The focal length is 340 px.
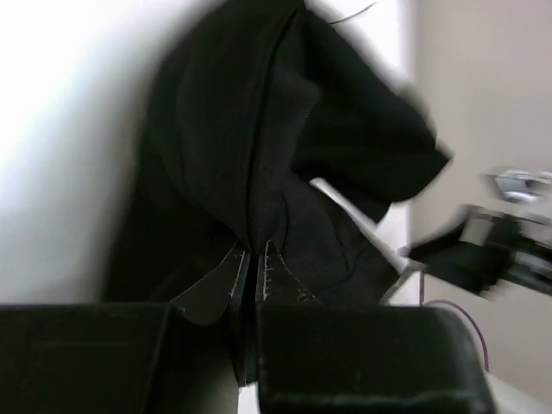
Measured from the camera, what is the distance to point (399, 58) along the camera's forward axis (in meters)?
0.686

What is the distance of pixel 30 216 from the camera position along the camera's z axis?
21.9 cm

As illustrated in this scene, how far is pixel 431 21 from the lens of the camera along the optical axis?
2.383 feet

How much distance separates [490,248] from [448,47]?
52.4cm

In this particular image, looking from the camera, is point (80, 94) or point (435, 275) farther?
point (435, 275)

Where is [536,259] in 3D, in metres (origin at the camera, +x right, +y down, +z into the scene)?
(0.319, 0.058, 0.399)

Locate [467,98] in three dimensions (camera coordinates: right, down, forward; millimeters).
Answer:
(424, -239, 720)

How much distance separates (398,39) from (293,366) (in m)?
0.781

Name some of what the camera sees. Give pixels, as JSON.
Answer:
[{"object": "clothing", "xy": [260, 129]}]

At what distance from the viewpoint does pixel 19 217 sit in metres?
0.214

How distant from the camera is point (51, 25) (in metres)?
0.219

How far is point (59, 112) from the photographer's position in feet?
0.745

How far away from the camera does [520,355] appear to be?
2.535 ft

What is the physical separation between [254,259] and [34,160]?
17.9 cm

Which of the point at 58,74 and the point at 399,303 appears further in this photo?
the point at 399,303

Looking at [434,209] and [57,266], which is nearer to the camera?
[57,266]

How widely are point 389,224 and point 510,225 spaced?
1.014 ft

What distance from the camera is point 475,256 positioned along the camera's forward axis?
401 millimetres
